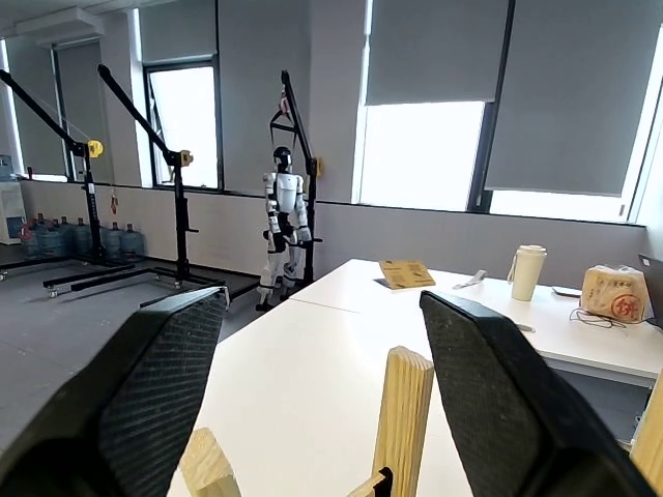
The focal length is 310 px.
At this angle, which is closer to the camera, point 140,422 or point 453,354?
point 140,422

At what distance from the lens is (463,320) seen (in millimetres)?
73

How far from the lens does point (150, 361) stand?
60mm

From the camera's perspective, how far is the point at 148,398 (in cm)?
6.0

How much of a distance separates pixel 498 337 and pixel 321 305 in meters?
0.886

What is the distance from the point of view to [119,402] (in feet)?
0.172

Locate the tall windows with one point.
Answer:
[420, 154]

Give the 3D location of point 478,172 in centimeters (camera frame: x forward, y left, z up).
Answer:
(250.4, -116.8, 78.8)

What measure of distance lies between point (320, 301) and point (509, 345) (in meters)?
0.913

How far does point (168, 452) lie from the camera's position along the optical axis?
67 mm

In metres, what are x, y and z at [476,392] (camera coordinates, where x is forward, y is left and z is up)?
(0.067, -0.031, -0.026)

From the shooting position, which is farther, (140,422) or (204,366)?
(204,366)

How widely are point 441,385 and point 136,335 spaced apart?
0.248 ft

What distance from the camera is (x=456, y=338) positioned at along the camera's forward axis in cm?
7.6

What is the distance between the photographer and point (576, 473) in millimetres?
46

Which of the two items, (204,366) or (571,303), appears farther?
(571,303)

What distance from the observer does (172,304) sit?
0.242 feet
